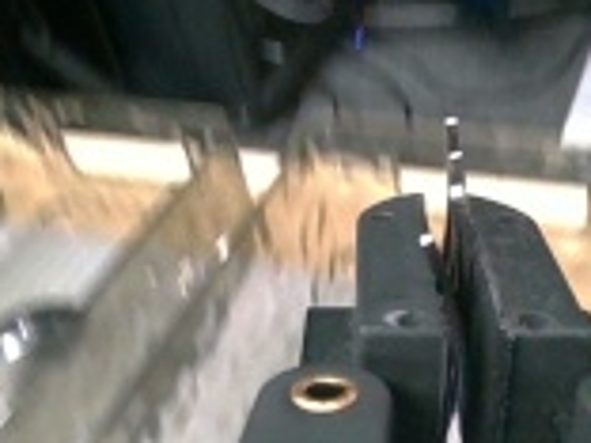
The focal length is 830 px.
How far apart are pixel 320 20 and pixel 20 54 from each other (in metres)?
0.607

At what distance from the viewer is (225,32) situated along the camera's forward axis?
1503 mm

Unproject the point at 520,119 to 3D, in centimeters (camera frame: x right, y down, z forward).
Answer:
(42.4, -19.2, 151.5)

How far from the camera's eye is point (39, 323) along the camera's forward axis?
0.409 metres

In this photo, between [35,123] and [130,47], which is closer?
[35,123]

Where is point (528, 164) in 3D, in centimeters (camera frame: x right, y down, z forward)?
(9.1, -2.2, 31.6)

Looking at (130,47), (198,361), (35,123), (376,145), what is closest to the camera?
(198,361)

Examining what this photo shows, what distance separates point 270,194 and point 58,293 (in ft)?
0.492

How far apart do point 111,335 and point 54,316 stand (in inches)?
3.97

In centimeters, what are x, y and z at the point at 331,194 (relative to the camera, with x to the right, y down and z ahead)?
(1.7, -1.2, 36.6)

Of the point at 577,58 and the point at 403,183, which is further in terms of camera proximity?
the point at 577,58

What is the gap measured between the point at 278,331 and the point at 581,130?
1.183 m

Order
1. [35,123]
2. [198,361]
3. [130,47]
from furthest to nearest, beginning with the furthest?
[130,47] → [35,123] → [198,361]

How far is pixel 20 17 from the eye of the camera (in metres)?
1.497

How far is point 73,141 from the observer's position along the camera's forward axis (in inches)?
17.14

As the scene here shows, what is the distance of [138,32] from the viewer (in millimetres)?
1569

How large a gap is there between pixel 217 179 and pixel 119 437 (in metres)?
0.128

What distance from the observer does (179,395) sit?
299mm

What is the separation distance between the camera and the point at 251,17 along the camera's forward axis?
1.561 metres

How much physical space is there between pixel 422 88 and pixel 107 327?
1421mm

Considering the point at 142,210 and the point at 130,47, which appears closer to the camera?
the point at 142,210

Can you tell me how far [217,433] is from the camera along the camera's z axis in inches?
12.67

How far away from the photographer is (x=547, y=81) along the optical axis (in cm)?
157.6
